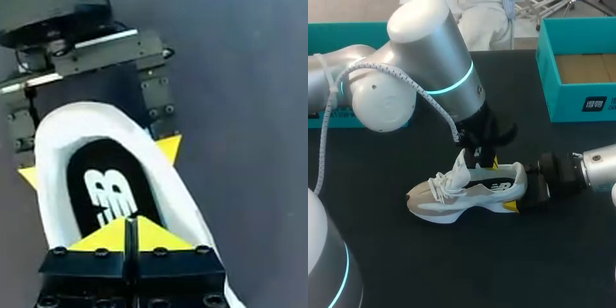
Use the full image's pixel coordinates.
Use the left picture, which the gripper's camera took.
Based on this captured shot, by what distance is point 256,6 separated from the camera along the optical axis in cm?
29.4

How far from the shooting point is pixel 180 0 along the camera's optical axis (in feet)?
0.958

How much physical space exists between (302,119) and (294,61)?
64mm

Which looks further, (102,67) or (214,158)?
(214,158)

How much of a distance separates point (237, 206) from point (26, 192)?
7.25 inches

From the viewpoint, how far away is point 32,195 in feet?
0.814

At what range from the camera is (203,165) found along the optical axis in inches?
10.16

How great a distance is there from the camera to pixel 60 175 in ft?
0.607

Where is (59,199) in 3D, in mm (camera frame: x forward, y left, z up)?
(186, 60, -31)

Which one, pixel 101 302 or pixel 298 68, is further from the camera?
pixel 298 68

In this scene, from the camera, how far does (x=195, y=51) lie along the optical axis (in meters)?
0.280

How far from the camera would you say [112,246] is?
0.304ft

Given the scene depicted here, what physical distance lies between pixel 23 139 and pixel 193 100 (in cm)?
15.2

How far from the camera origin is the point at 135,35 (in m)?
0.192

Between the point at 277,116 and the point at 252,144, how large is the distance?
0.039 meters

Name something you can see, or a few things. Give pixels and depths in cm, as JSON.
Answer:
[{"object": "black insole", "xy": [108, 189], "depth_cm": 21.4}]

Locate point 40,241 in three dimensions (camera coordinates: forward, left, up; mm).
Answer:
(240, 96, -79)
